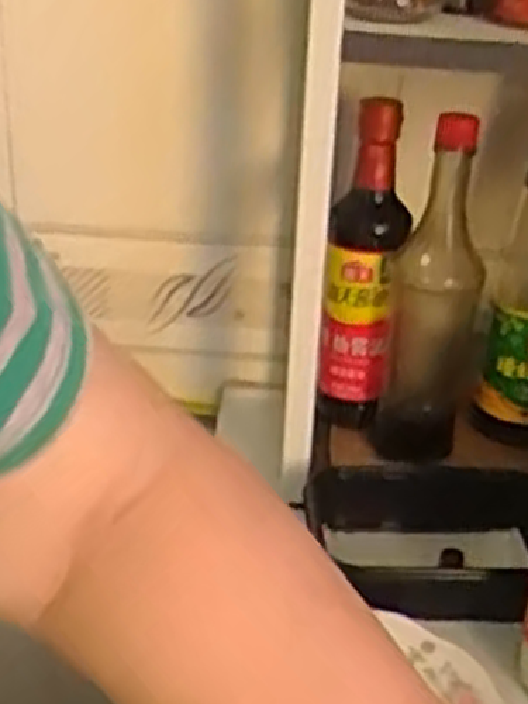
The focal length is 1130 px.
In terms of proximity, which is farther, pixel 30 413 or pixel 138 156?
pixel 138 156

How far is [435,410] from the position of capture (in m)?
0.86

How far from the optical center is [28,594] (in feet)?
1.13

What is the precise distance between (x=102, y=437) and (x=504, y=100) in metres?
0.68

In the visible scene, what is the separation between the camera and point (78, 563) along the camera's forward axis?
341mm

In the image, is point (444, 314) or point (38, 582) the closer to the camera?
point (38, 582)

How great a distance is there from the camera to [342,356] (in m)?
0.88

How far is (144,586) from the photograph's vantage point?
335 mm

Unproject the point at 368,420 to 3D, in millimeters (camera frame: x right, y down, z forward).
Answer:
(81, 53, 876)

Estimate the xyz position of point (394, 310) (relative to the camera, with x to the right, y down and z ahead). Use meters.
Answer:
(0.096, -0.029, 0.838)

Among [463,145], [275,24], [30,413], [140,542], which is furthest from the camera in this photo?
[275,24]

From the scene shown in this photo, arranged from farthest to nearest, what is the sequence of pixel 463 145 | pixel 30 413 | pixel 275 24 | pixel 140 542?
pixel 275 24 > pixel 463 145 > pixel 140 542 > pixel 30 413

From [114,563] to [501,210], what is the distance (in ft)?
2.27

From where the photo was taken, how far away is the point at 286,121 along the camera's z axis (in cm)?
92.0

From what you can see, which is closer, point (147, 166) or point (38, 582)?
point (38, 582)

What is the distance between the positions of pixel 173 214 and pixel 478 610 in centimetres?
41.8

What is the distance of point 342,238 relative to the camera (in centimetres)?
84.3

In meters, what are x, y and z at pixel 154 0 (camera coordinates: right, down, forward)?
(-0.084, -0.266, 0.906)

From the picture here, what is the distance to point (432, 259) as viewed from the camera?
0.80 metres

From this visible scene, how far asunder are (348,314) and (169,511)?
0.53 m

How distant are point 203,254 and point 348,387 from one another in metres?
0.17

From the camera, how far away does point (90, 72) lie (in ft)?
3.03

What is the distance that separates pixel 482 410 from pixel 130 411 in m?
0.57
